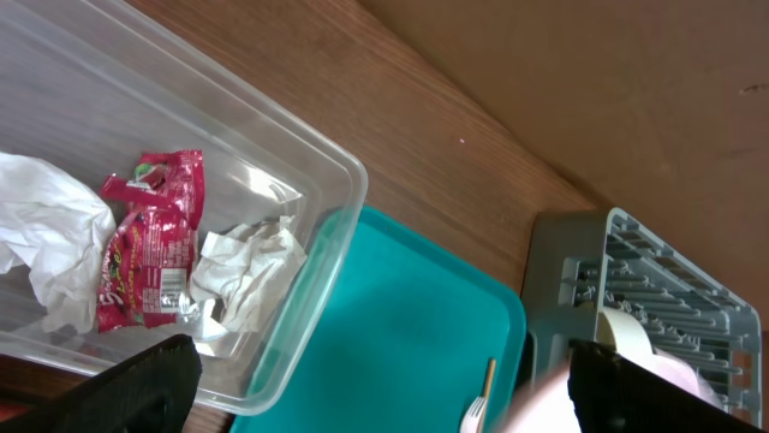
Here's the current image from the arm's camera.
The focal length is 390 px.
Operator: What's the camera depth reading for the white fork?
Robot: 44.2 centimetres.
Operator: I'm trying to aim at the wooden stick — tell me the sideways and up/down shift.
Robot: Right by 13.0 centimetres; down by 29.1 centimetres.
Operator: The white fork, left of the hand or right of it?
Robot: Right.
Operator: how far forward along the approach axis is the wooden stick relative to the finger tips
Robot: 27.6 centimetres.
